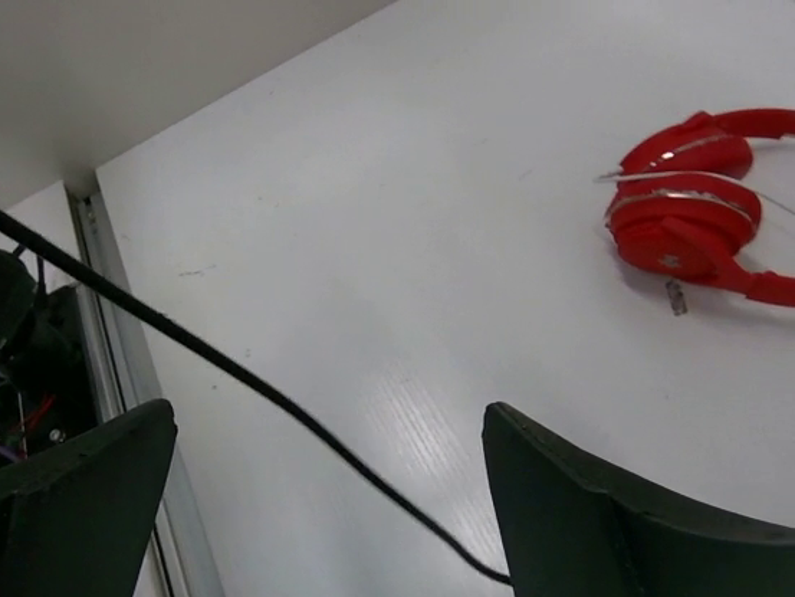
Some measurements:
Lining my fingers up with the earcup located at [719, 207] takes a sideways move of 24.1 centimetres right.
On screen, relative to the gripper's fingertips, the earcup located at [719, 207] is higher.
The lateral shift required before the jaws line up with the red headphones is 21.8 centimetres right.
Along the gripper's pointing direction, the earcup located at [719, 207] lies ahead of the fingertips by 21.4 centimetres.
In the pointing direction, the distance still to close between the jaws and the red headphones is 21.1 centimetres.
